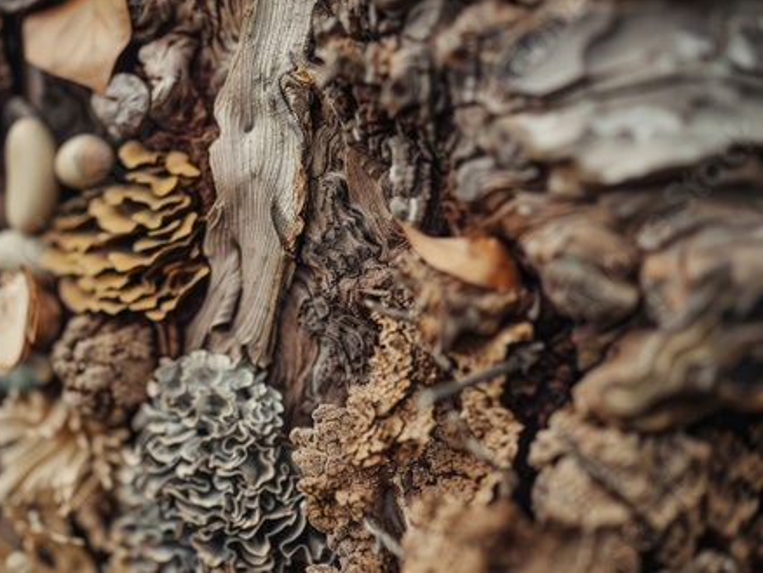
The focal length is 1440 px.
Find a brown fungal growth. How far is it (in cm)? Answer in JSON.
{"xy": [131, 239], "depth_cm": 52.9}
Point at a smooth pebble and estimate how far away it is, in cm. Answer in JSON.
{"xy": [30, 175], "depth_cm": 54.3}
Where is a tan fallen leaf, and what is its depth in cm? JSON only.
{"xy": [467, 258], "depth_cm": 41.4}
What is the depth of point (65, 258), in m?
0.541
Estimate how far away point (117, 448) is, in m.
0.542
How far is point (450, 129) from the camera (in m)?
0.421
